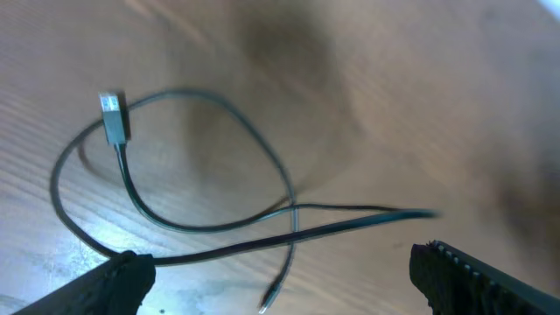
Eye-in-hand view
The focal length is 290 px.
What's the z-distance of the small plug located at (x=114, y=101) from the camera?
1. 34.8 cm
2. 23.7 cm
2

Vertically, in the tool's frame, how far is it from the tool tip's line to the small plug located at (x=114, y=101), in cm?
Up by 1.1 cm

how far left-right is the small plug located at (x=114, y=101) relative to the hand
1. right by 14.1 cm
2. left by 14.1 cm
2

